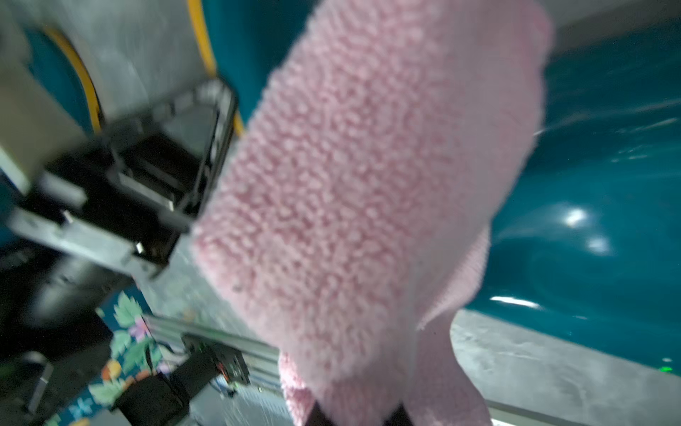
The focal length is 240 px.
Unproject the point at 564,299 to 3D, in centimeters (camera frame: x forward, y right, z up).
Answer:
(15.4, 13.9, -5.5)

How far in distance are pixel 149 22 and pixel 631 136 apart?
0.41 meters

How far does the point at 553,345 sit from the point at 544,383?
36mm

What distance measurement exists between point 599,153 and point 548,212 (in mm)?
36

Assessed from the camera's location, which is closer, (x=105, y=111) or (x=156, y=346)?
(x=105, y=111)

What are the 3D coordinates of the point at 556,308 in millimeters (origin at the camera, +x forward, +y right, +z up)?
(159, 137, -62)

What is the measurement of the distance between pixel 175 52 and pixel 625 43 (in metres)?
0.35

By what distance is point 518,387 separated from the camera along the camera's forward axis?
0.638ft

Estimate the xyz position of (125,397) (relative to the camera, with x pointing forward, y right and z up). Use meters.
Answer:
(0.355, -0.334, -0.262)

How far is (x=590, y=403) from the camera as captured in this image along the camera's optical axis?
0.17 meters

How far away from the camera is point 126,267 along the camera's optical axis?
0.14m

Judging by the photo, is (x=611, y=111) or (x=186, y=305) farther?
(x=186, y=305)

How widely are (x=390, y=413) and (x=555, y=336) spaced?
0.17 meters

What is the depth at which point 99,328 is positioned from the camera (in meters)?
0.18

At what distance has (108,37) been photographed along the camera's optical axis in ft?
0.98

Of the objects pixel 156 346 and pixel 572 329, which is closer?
pixel 572 329

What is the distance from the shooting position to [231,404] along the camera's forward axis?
0.53m

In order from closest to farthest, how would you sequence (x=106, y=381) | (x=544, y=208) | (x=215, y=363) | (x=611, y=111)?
(x=611, y=111) → (x=544, y=208) → (x=215, y=363) → (x=106, y=381)

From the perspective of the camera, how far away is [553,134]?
129 mm

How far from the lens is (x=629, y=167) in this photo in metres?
0.12

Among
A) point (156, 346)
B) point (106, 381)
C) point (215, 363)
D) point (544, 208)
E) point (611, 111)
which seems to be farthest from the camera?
point (156, 346)

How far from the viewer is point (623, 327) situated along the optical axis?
0.472 ft

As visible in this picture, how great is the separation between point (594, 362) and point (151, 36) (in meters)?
0.48
